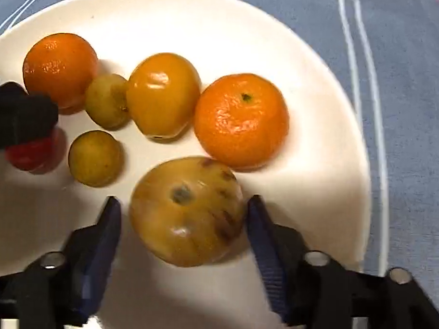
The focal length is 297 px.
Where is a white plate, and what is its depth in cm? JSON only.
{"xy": [286, 44], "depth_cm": 15.1}
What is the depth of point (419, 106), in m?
0.14
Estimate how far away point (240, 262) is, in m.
0.12
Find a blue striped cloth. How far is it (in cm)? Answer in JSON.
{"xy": [430, 54], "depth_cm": 16.1}
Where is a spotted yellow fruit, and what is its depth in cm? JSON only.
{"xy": [187, 212], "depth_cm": 10.0}
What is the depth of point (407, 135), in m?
0.14
